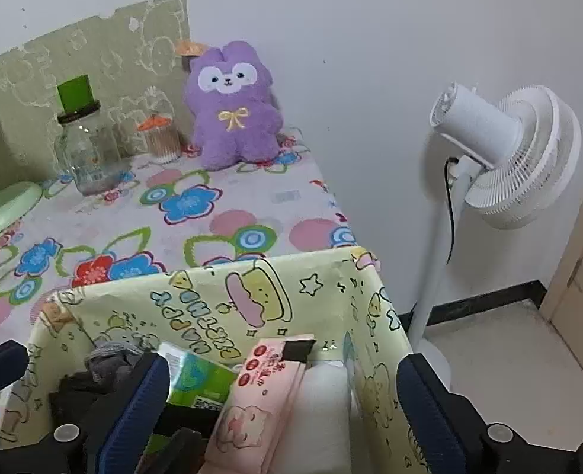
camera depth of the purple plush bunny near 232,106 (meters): 0.50
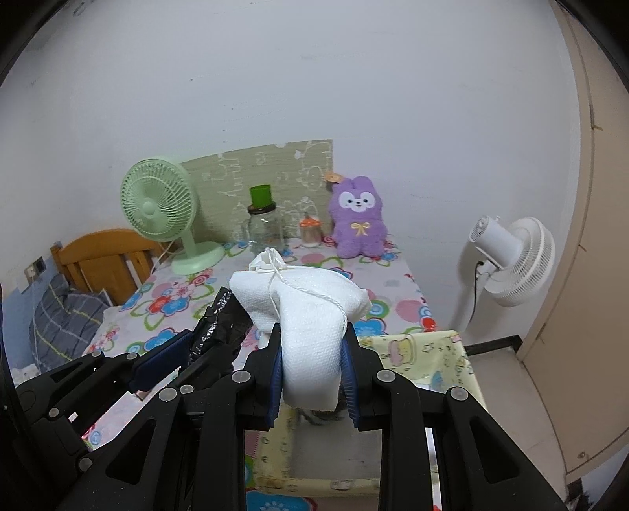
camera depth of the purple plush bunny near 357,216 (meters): 0.56
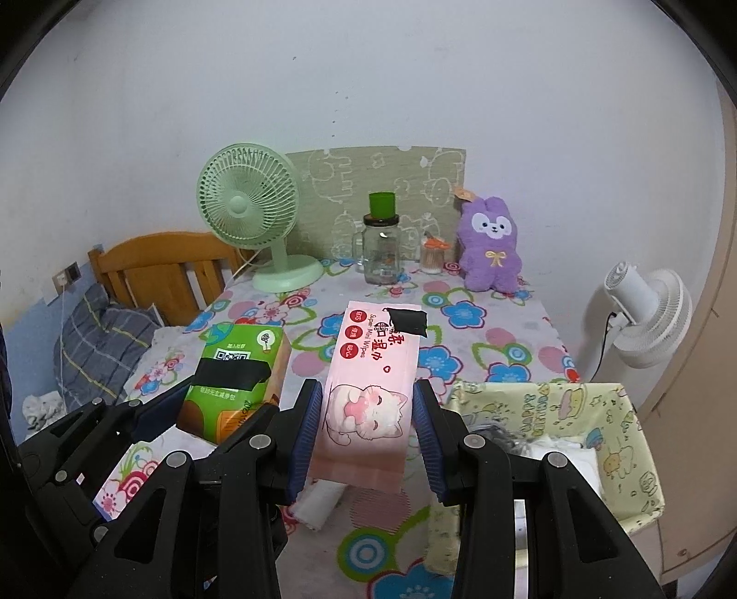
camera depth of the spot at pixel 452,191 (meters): 0.58
